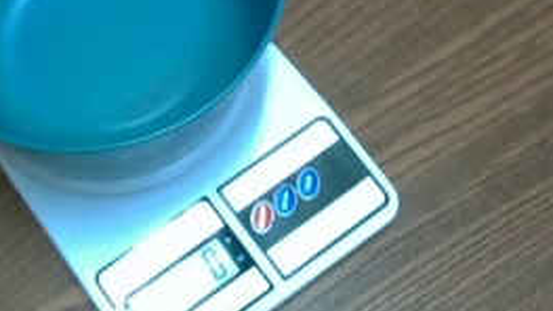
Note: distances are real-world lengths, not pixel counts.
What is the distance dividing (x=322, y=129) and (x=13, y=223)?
167 millimetres

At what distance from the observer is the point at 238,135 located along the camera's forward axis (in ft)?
1.13

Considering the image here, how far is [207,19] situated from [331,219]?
0.12 meters

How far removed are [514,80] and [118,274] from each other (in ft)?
0.78

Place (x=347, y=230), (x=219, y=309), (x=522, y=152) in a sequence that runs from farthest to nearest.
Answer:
1. (x=522, y=152)
2. (x=347, y=230)
3. (x=219, y=309)

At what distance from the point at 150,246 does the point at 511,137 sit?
7.89 inches

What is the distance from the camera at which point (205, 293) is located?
1.048 feet

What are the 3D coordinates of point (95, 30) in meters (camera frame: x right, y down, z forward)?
(-0.093, -0.063, 0.344)

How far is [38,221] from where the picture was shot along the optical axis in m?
0.34

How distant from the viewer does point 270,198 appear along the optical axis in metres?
0.34

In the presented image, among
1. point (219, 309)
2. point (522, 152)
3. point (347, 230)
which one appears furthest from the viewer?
point (522, 152)

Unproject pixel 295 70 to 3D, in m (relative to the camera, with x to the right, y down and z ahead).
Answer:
(0.008, -0.043, 0.363)

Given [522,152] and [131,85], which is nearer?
[131,85]

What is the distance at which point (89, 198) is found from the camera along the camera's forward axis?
0.33 m

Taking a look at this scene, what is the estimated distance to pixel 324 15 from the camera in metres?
0.40

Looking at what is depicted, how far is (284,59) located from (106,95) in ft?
0.31

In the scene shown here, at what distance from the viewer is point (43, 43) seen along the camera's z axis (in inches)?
13.27

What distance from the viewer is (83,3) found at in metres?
0.35

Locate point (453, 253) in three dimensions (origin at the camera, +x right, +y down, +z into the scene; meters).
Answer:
(0.087, 0.050, 0.355)

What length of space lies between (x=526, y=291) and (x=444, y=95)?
11.1cm

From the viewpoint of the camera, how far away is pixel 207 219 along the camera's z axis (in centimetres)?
33.0

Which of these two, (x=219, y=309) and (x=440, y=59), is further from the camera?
(x=440, y=59)
